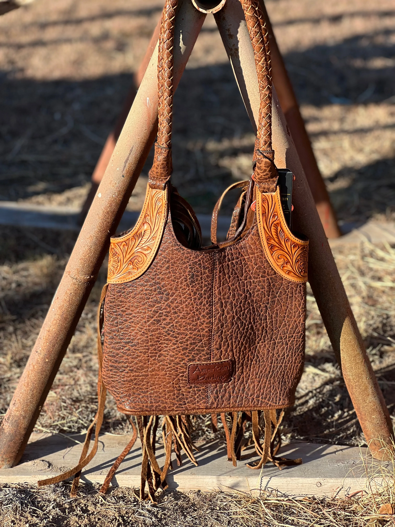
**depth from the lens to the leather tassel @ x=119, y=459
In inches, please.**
About 49.7 in.

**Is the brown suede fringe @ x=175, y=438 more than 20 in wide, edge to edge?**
Nope.

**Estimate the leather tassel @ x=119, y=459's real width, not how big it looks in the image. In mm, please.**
About 10 mm.

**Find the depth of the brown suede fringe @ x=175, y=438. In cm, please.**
About 128.0 cm.

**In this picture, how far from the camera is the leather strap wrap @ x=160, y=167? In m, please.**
About 1.124 m.

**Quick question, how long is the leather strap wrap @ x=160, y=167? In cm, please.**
About 6.0 cm.

